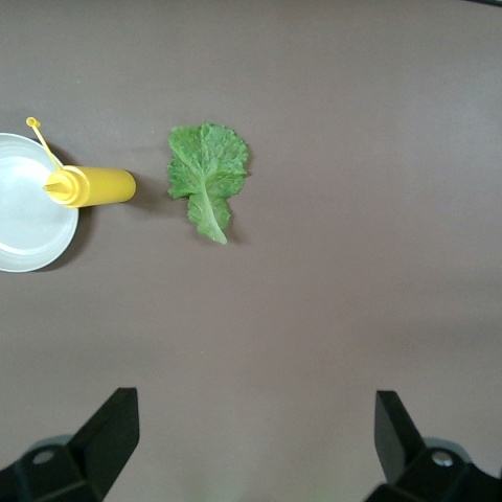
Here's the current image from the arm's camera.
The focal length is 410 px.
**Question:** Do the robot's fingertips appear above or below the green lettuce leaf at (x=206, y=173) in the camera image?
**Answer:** In the camera image, the robot's fingertips are below the green lettuce leaf at (x=206, y=173).

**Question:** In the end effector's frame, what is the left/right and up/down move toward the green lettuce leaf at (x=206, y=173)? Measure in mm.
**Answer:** Go 97 millimeters to the left and 123 millimeters up.

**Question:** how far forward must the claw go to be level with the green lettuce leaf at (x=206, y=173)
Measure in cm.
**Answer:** I'd say 41.6 centimeters.

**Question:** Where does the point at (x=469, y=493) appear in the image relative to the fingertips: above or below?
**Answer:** The point at (x=469, y=493) appears below the fingertips in the image.

